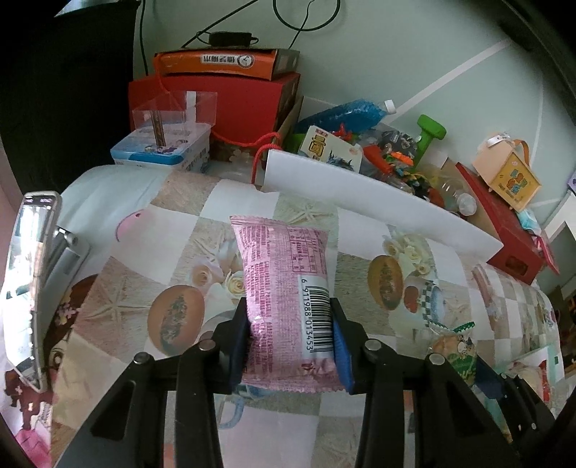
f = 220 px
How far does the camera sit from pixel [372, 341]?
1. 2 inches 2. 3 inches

2

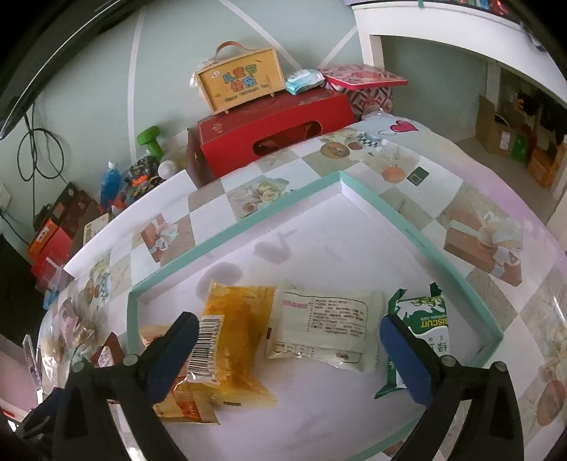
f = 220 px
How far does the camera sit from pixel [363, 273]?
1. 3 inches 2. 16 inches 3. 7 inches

3

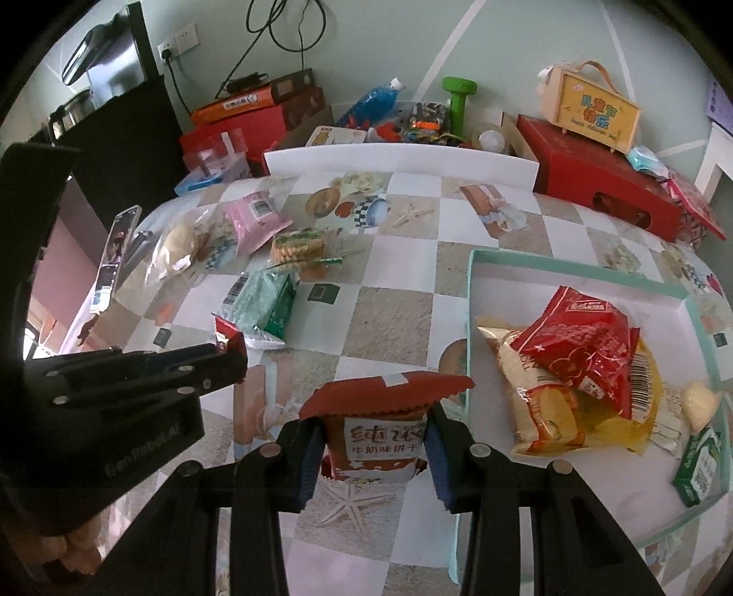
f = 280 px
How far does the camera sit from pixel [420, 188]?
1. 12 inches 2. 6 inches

1

